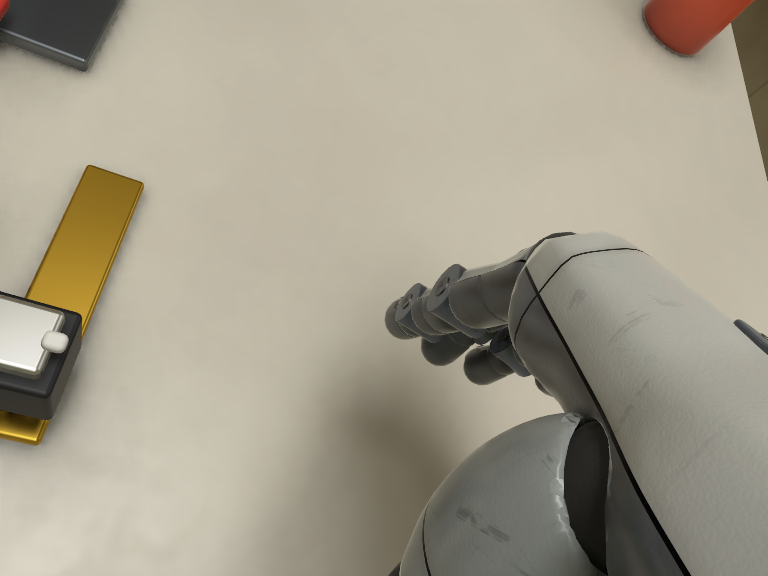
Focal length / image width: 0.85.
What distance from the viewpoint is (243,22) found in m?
0.362

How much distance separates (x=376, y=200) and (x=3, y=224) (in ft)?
0.559

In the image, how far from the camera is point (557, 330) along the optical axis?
115 mm

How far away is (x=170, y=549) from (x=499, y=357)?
0.446 ft

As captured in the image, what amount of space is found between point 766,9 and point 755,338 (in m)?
1.715

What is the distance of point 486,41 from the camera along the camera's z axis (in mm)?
442

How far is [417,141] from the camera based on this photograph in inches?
14.74

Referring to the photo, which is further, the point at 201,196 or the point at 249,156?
the point at 249,156

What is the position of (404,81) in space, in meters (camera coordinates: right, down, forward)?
(0.012, -0.124, 0.392)

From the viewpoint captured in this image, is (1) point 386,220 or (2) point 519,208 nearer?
(1) point 386,220

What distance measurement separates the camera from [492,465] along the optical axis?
0.101m

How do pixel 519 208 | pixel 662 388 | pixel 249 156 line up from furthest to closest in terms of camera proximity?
pixel 519 208, pixel 249 156, pixel 662 388

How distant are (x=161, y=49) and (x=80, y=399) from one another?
18.5cm

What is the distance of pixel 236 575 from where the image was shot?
0.239 meters

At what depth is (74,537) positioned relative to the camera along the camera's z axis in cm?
22.4

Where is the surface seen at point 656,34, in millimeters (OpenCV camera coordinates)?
(221, -206, 530)

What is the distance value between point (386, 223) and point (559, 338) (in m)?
0.231

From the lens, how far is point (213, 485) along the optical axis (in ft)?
0.818

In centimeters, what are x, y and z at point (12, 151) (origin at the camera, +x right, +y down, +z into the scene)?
(-15.7, -5.8, 27.7)

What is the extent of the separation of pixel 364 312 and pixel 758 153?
389 mm

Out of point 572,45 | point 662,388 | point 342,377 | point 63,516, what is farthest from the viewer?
point 572,45

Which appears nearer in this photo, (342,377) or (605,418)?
(605,418)

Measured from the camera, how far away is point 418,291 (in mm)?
203
